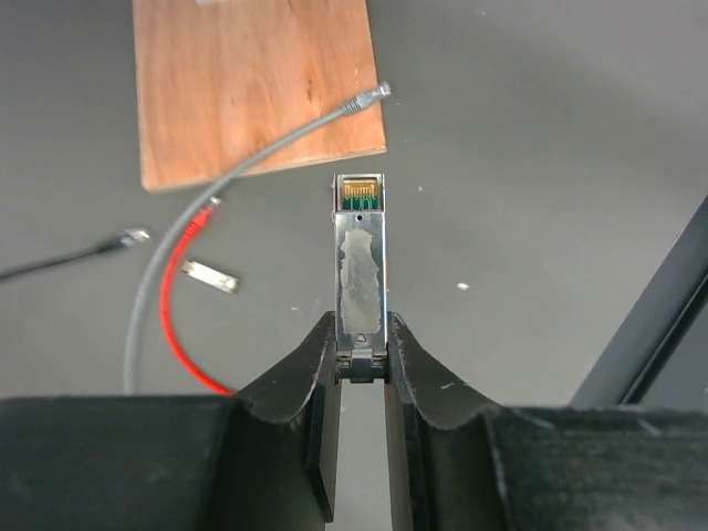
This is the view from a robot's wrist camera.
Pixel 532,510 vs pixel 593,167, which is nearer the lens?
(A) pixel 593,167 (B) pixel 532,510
(B) pixel 532,510
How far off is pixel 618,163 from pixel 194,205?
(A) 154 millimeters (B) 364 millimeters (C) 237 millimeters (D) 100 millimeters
(B) 364 millimeters
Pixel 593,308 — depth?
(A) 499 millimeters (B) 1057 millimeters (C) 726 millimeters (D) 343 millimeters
(D) 343 millimeters
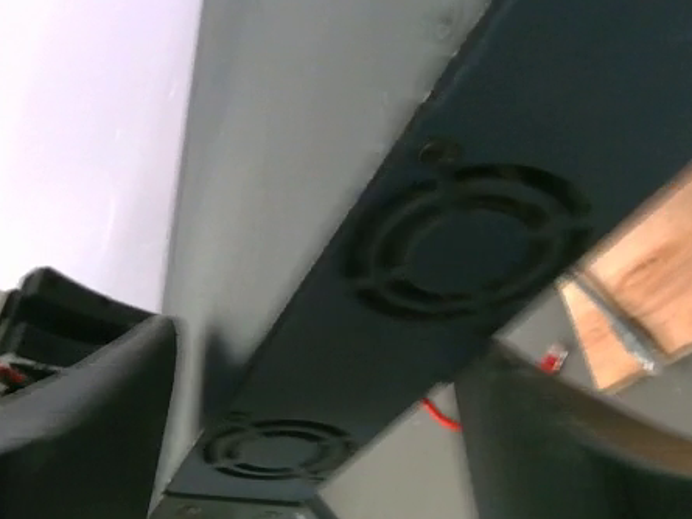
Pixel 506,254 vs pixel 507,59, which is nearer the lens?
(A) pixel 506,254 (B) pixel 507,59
(B) pixel 507,59
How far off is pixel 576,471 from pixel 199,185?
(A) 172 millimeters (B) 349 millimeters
(A) 172 millimeters
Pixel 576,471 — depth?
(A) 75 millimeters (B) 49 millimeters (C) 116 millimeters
(A) 75 millimeters
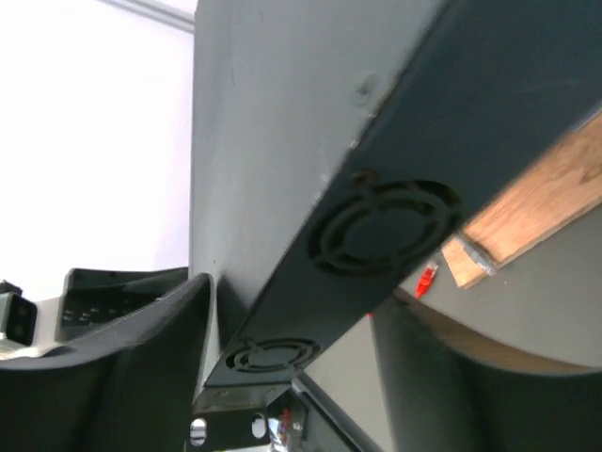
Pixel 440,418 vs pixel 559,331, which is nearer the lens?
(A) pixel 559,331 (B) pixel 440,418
(B) pixel 440,418
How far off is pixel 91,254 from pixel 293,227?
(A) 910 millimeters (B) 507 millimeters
(A) 910 millimeters
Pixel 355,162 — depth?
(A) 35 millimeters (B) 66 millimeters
(B) 66 millimeters
